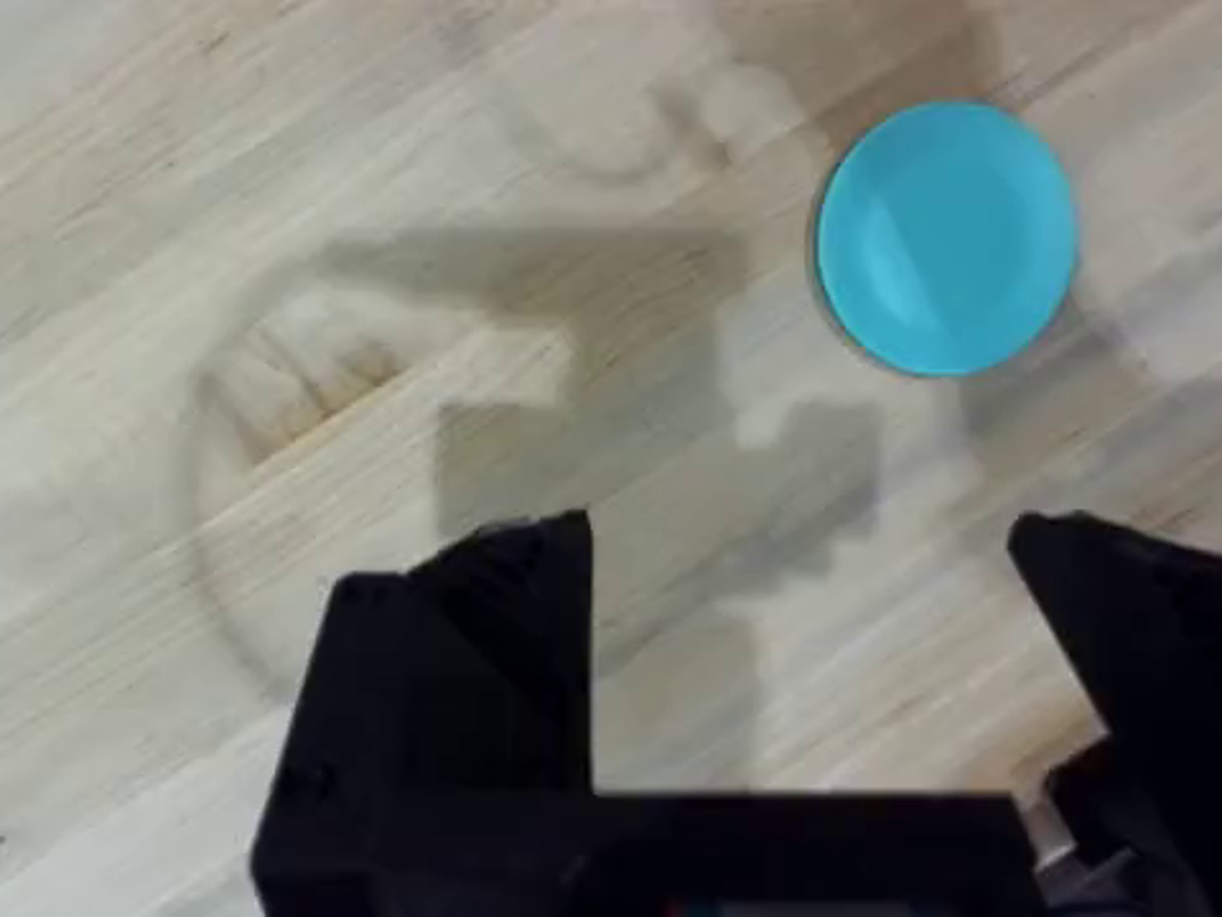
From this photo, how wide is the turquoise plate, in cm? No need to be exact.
About 12 cm.
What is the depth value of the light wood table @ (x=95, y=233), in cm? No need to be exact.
About 37 cm.
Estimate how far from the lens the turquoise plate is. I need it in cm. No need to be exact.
About 40 cm.
